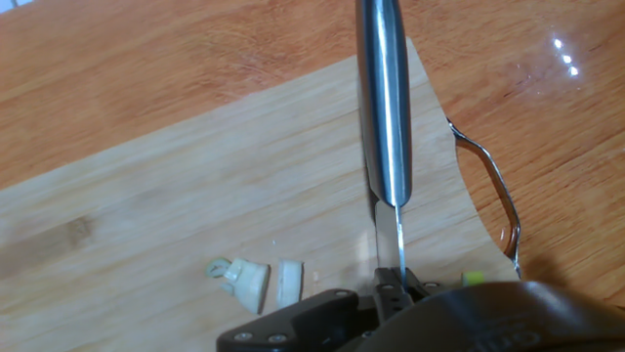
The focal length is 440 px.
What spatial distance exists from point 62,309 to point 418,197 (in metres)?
0.24

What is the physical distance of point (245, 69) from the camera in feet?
1.04

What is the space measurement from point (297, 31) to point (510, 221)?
7.92 inches

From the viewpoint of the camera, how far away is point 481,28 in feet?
1.06

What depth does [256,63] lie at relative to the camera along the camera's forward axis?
1.046ft

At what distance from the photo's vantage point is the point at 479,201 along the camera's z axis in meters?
0.31

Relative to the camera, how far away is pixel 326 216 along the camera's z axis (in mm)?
289

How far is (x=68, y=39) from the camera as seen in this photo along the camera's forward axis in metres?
0.32

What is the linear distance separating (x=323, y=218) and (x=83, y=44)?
0.21 meters

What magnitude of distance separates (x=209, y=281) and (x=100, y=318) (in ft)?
0.23

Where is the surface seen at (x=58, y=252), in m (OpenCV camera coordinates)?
(-0.166, 0.048, 0.283)

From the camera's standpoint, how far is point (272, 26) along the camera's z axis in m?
0.32

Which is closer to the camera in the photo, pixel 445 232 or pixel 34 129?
pixel 445 232

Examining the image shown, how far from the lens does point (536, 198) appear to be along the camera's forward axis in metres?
0.31

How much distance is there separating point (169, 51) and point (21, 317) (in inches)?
7.88

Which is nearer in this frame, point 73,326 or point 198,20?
point 73,326

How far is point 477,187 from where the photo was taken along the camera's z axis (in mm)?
308

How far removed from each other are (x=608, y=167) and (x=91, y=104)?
367mm

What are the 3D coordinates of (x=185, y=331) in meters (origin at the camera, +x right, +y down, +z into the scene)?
(-0.084, 0.096, 0.278)

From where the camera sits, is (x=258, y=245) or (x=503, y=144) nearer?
(x=258, y=245)

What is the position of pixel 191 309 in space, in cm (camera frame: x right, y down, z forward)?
(-8.0, 8.3, 27.9)
